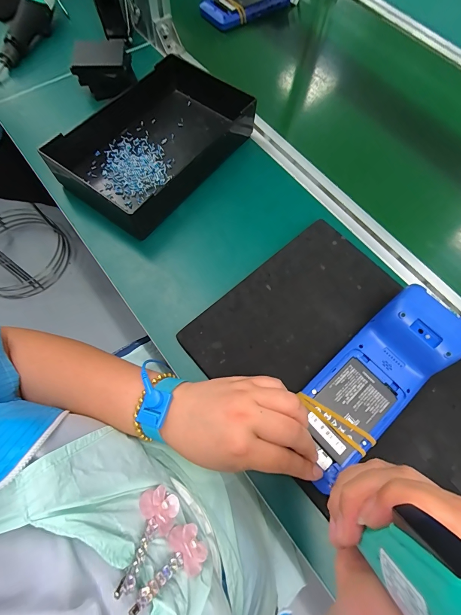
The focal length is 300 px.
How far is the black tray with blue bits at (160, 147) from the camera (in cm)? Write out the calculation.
Edges: (85, 203), (215, 77)
Real size ≈ 25.4 cm
Size in the image = √((215 − 85)² + (203 − 77)²) = 181 px
Distance = focal length × real size / size in the image = 300 × 25.4 / 181 = 42.1 cm
